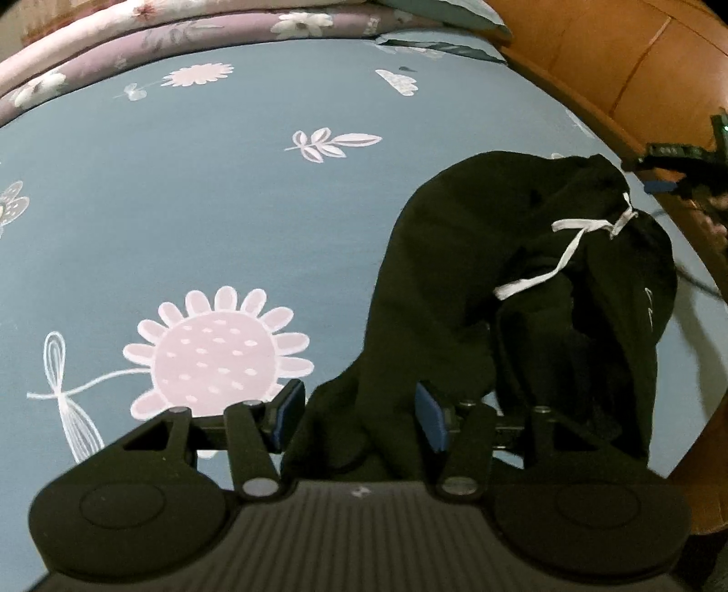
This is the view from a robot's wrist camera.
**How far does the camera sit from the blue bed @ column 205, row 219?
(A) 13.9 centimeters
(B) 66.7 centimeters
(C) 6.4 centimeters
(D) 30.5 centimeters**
D

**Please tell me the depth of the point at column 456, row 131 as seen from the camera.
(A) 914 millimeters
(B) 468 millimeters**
B

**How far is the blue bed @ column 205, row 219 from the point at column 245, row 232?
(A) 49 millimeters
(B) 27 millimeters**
A

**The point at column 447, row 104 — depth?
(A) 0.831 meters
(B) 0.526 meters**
B

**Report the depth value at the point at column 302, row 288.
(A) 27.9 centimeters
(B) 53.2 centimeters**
A

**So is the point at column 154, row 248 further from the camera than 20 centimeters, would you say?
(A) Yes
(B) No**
A

